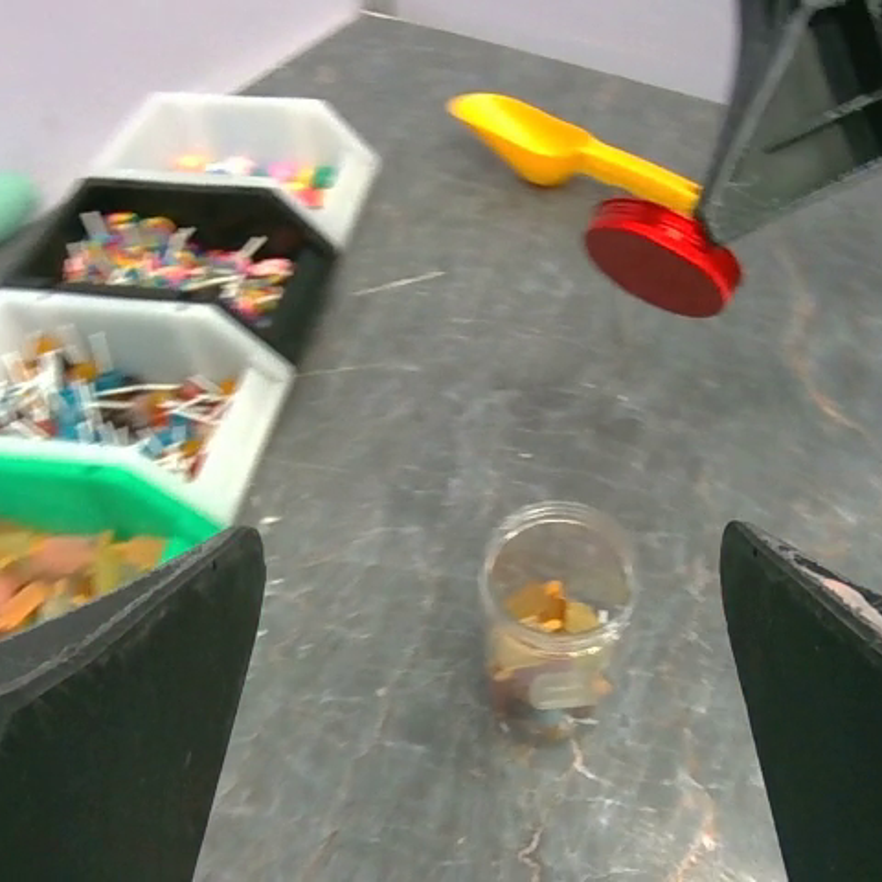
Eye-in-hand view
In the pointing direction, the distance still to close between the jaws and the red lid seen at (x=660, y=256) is 15.6 centimeters.
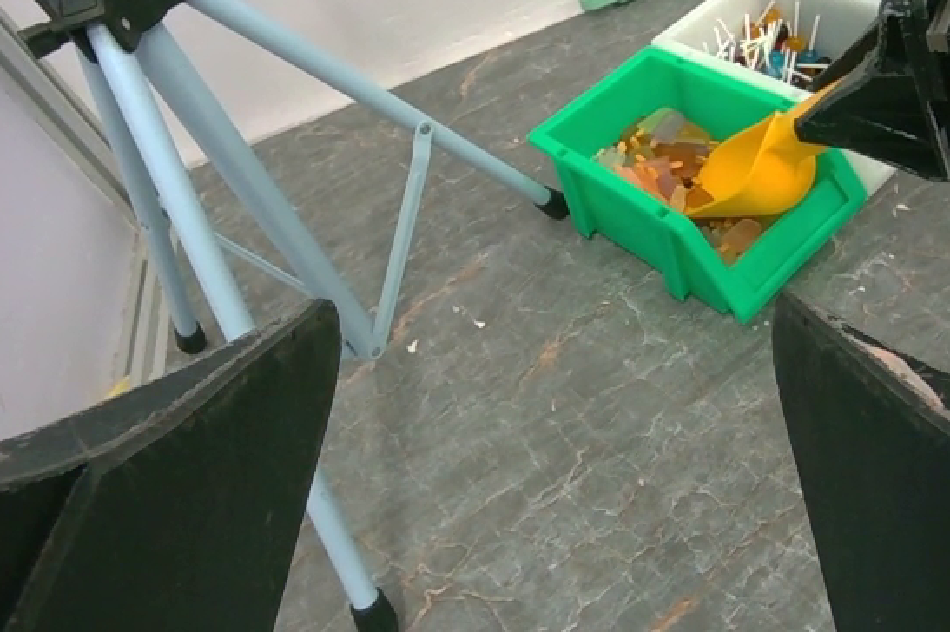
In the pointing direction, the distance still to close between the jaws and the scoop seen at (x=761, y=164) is 20.5 centimeters.
